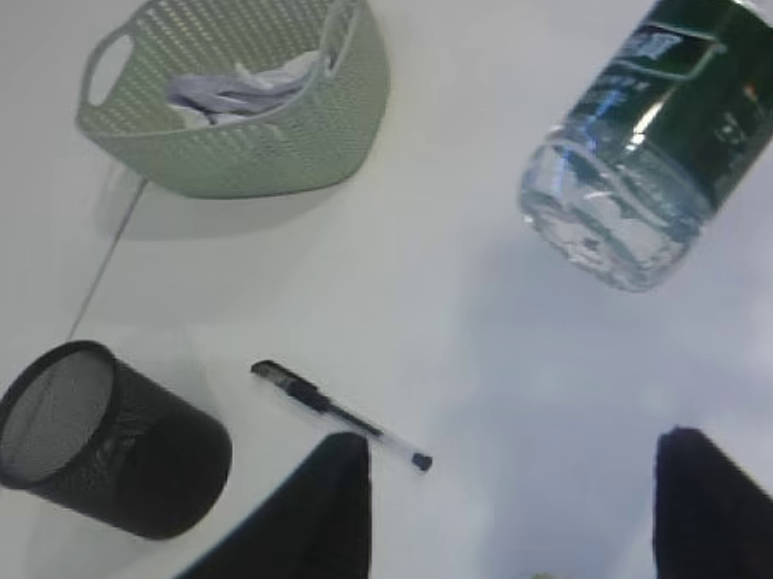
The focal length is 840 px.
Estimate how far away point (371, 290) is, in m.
0.555
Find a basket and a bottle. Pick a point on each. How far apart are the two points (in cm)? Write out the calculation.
Basket: pixel (250, 19), depth ≈ 66.9 cm
Bottle: pixel (625, 183), depth ≈ 22.8 cm
Gap across the image ≈ 28.6 cm
Depth gap = 66.9 − 22.8 = 44.1 cm
Total distance = √(gap across the image² + depth gap²) = √(28.6² + 44.1²) = 52.6 cm
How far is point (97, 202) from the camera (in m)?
0.709
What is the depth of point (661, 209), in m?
0.230
